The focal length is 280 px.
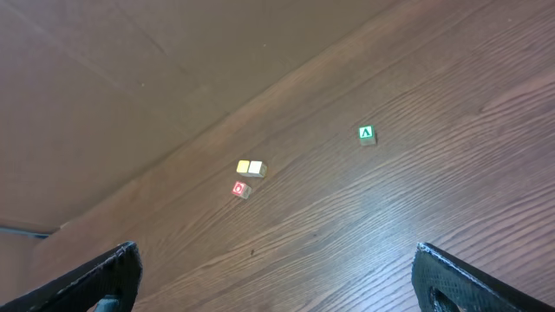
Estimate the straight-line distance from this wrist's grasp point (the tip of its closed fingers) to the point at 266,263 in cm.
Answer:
52.7

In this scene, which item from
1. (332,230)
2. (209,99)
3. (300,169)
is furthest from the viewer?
(209,99)

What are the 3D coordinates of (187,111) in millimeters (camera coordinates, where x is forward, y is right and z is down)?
(779, -242, -121)

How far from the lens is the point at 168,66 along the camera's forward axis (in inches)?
25.99

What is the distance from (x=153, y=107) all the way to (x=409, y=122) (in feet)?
2.04

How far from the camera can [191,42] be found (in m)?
0.63

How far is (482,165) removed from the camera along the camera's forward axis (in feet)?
1.58

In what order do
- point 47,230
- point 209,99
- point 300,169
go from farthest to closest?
point 47,230
point 209,99
point 300,169

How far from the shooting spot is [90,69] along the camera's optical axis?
1.999 feet

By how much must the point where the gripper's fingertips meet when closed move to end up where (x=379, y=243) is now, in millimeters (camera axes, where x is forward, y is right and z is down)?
(410, 188, 124)

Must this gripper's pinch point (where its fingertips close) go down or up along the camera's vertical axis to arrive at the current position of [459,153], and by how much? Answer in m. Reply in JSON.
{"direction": "up", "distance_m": 0.037}

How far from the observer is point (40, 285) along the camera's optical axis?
0.90m

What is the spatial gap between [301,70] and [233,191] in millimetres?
375

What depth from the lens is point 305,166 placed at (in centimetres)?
63.9

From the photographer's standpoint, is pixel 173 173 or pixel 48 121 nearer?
pixel 48 121

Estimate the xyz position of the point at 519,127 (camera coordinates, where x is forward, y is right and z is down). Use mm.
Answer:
(480, 420, -47)

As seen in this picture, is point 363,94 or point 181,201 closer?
point 363,94

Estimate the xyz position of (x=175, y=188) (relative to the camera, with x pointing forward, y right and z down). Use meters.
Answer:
(0.804, -0.285, 0.096)

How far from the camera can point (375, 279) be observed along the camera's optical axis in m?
0.48

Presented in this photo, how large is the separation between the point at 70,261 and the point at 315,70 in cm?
95.0

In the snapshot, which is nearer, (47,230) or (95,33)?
(95,33)

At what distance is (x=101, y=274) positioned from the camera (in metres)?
0.07

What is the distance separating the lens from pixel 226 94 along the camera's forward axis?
0.77 metres

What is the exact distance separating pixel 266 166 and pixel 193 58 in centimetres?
31.1

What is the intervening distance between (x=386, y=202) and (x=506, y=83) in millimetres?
314

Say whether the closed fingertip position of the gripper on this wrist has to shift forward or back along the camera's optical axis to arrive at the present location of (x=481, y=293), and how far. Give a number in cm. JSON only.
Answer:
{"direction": "back", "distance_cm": 3.0}

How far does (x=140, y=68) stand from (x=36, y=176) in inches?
18.93
